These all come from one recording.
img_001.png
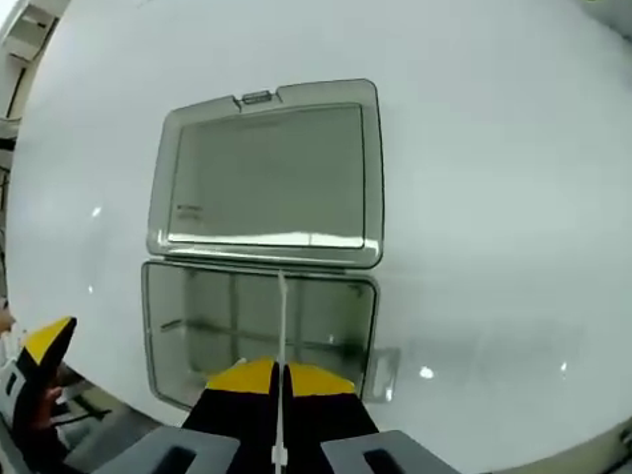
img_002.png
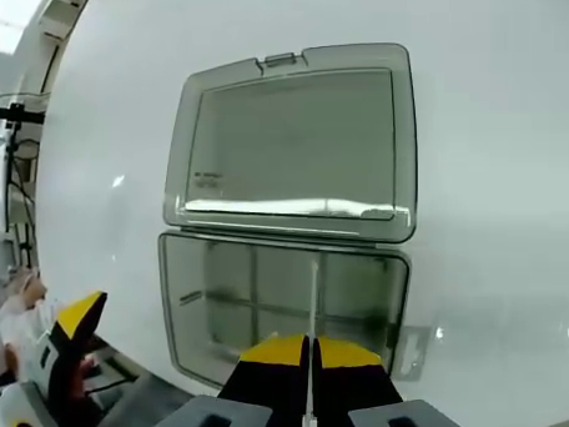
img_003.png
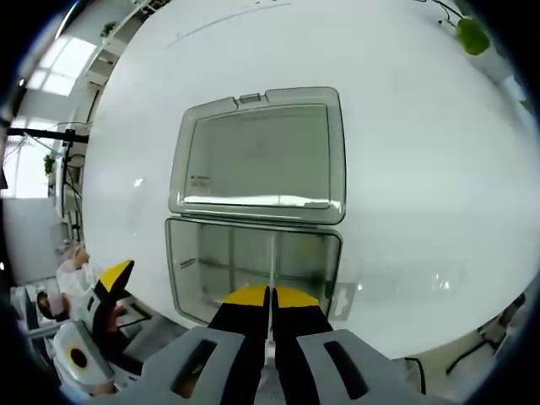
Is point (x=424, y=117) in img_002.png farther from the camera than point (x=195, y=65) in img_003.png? no
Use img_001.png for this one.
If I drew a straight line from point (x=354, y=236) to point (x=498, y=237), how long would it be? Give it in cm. 10.4 cm
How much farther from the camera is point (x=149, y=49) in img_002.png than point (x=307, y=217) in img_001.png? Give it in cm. 8.3 cm
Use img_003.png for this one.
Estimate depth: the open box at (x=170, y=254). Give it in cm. 15.8 cm
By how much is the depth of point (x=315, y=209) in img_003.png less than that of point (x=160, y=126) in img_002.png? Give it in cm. 10.3 cm
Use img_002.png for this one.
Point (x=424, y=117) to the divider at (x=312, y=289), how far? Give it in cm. 13.7 cm
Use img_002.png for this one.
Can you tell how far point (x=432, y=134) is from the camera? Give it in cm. 14.4 cm
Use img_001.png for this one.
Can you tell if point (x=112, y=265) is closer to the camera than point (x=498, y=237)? no
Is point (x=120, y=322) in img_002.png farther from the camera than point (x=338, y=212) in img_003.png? yes
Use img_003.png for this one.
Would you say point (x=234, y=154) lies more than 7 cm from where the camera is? yes
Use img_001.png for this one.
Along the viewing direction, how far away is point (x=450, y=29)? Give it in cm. 16.8 cm
